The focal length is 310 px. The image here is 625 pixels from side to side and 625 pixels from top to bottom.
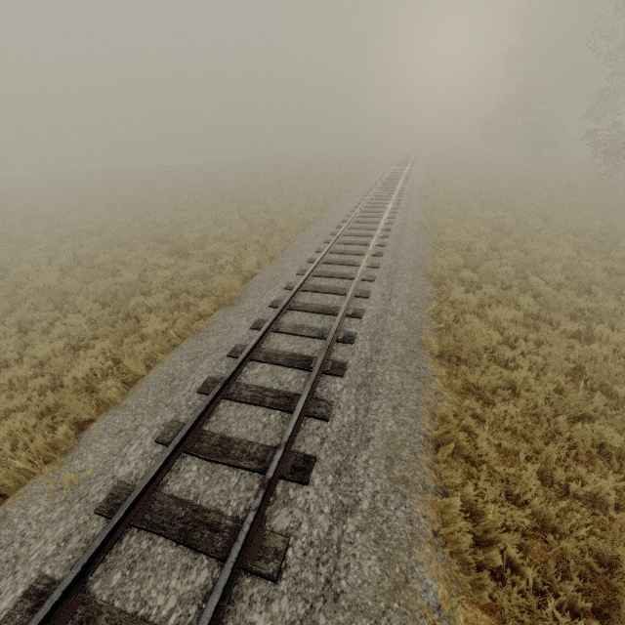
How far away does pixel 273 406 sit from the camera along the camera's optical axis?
5312mm

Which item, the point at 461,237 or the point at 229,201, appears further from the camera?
the point at 229,201

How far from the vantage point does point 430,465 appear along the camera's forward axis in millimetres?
4676

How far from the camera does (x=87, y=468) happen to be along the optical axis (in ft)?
15.4

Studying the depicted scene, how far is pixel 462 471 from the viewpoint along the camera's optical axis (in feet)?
16.0

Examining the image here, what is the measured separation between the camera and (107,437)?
517 centimetres

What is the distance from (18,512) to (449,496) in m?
5.90

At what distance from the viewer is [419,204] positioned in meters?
18.8

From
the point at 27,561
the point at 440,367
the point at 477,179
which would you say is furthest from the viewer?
the point at 477,179

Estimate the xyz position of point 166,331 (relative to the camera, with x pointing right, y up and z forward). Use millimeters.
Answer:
(-4139, -540, 8859)

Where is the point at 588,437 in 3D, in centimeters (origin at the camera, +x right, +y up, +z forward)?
(442, -200, 501)

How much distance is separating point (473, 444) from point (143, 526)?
15.9 feet

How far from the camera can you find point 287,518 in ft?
12.6

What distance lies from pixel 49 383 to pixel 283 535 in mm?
6265

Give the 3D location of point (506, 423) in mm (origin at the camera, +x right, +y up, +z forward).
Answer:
(3344, -1912, 5391)

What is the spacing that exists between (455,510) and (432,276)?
7.71 meters

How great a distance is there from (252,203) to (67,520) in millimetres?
19492

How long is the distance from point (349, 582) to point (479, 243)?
12.2 m

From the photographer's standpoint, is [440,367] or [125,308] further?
[125,308]

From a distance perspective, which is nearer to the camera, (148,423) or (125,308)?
(148,423)

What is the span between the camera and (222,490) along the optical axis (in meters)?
4.16

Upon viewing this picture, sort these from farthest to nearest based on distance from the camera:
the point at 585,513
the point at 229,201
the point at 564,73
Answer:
the point at 564,73
the point at 229,201
the point at 585,513
